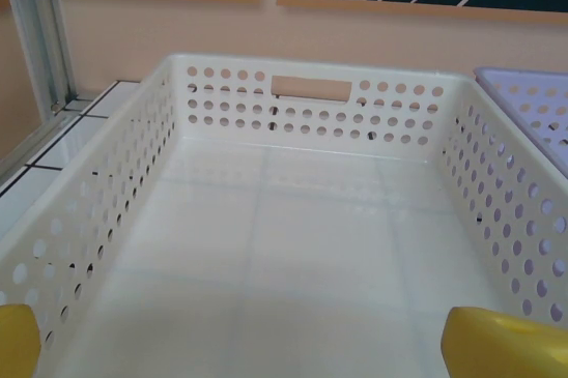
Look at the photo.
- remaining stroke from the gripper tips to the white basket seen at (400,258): 149mm
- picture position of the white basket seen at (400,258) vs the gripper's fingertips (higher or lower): Higher
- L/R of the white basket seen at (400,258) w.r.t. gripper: Right
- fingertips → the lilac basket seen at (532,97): 378mm
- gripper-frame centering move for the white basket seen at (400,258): Right: 107mm, down: 95mm
